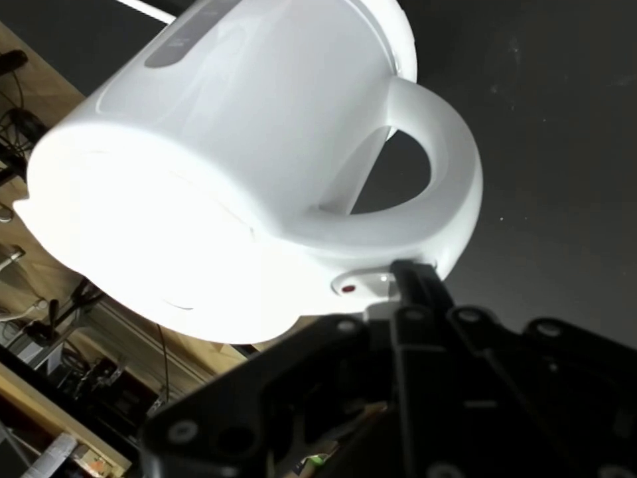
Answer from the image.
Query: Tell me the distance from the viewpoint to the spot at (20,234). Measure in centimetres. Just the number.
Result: 264.2
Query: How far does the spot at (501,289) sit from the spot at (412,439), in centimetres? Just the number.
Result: 32.0
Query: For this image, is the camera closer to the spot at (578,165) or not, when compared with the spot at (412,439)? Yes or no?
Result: No
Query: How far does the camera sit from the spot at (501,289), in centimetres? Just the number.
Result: 37.0
